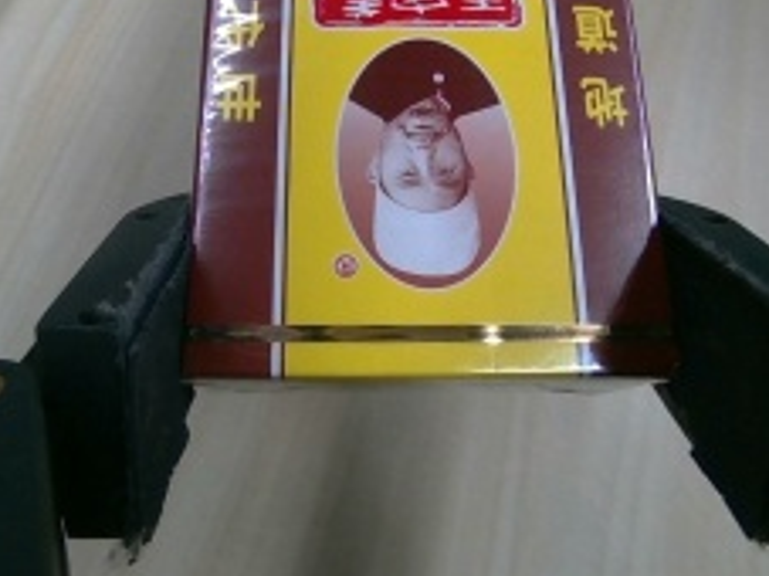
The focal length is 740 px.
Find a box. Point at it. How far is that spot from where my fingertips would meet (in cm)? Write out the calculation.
Where the fingertips would meet: at (418, 249), depth ≈ 11.4 cm
Box: at (428, 235), depth ≈ 8.0 cm
Forward = object depth - fingertip depth = 8.0 - 11.4 = -3.4 cm
Right of the fingertips ≈ -0.2 cm
Down from the fingertips ≈ -0.4 cm
Straight-line distance = sqrt(forward^2 + right^2 + down^2) = sqrt((-3.4)^2 + (-0.2)^2 + (-0.4)^2) = 3.4 cm
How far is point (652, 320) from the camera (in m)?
0.078
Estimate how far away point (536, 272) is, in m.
0.079
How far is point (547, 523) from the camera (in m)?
0.159
